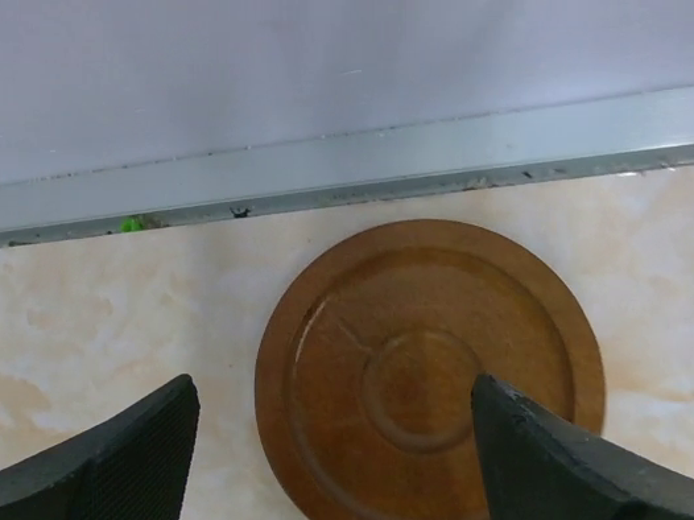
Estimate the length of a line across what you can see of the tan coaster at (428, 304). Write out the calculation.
Physical span ≈ 11.1 cm
Opposite edges: (308, 516), (532, 256)
Apparent span = √((532 − 308)² + (516 − 256)²) = 343 px
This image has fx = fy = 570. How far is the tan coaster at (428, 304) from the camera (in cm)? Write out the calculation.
Distance from the camera = focal length × physical span / apparent span = 570 × 11.1 / 343 = 18.4 cm
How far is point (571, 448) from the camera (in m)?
0.096
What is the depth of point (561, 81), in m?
0.182
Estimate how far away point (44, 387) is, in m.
0.215
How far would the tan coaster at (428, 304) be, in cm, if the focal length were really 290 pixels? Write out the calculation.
Distance from the camera = focal length × physical span / apparent span = 290 × 11.1 / 343 = 9.4 cm
